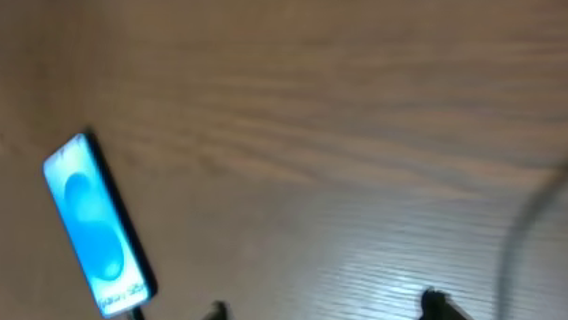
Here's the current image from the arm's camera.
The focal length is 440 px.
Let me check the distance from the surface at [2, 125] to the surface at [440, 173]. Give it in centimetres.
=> 43.8 centimetres
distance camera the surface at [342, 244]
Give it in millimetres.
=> 295 millimetres
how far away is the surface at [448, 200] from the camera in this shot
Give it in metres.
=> 0.258 metres
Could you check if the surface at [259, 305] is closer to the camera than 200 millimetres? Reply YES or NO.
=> NO
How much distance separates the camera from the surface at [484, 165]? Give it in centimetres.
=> 24.7 centimetres
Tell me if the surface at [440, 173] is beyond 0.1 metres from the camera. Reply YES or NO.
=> YES
